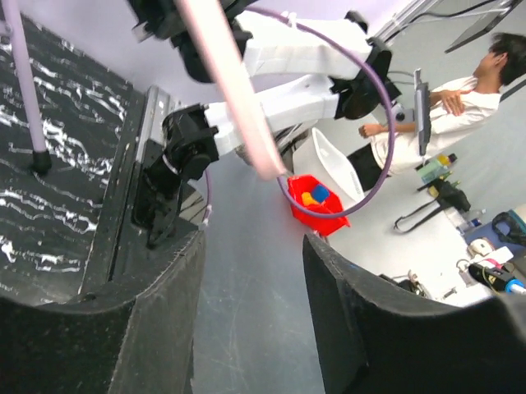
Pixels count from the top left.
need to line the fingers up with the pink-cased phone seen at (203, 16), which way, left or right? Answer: left
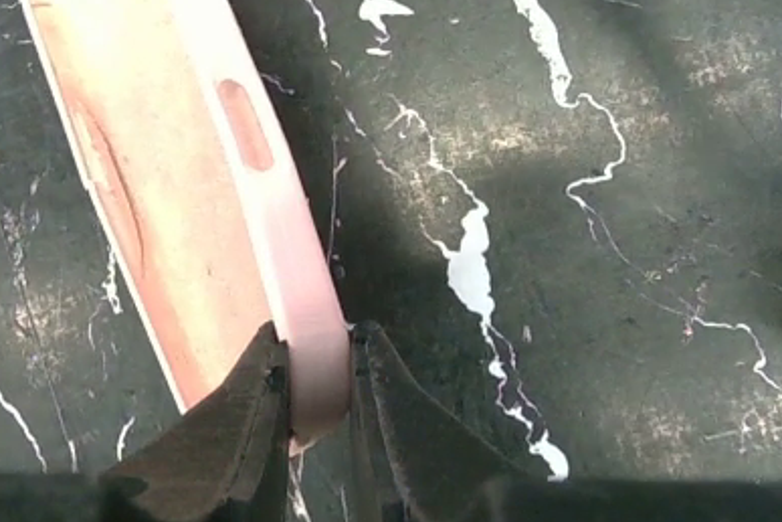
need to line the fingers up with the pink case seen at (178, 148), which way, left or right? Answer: left
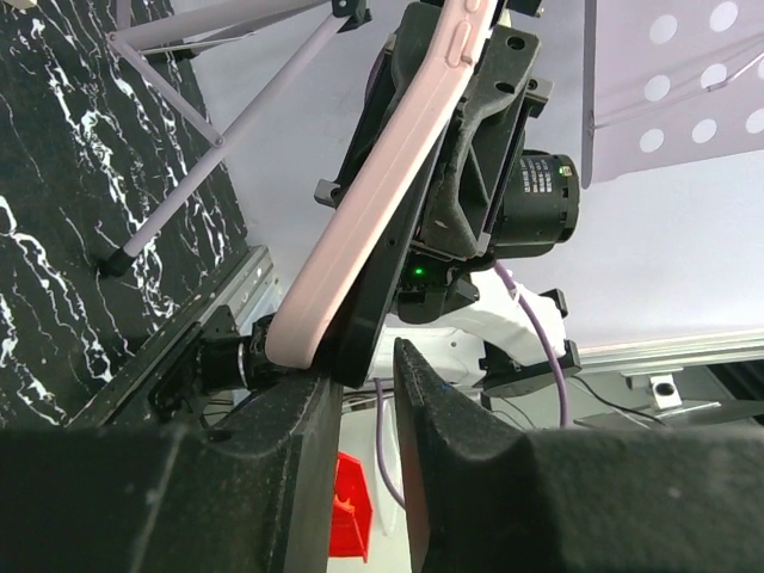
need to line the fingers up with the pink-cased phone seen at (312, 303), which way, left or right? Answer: left
